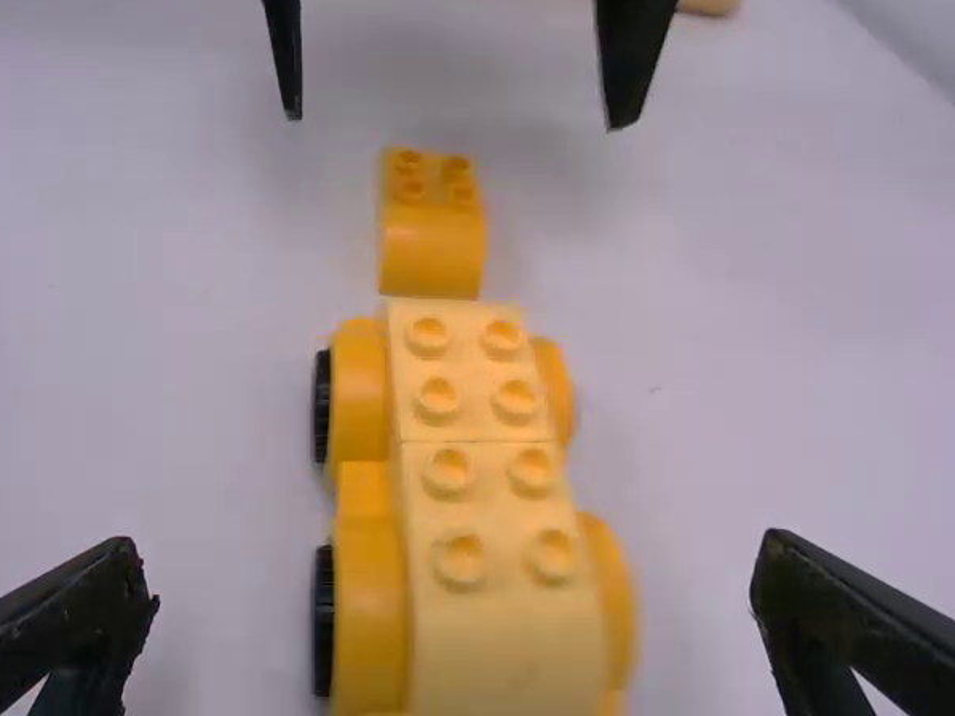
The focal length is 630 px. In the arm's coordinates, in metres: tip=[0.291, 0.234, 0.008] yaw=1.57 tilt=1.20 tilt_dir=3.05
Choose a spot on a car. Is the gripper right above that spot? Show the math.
Car: at (484, 574)
Where the gripper would land: (439, 587)
Offset right in the picture ≈ 0.008 m
Offset up in the picture ≈ 0.002 m
Picture right, in the arm's axes = (cos(yaw), sin(yaw)) = (cos(1.57), sin(1.57)) = (0.001, 1.000)
Picture up, in the arm's axes = (-sin(yaw), cos(yaw)) = (-1.000, 0.001)
Move = offset right * picture right + offset up * picture up = 0.008 * (0.001, 1.000) + 0.002 * (-1.000, 0.001) = (-0.002, 0.008) m
Goal = tip + move = (0.291, 0.234) + (-0.002, 0.008) = (0.289, 0.242) m
Length of the move = sqrt((-0.002)^2 + 0.008^2) = 0.008 m
Lined up (within 0.02 m)? 0.008 < 0.02, so yes
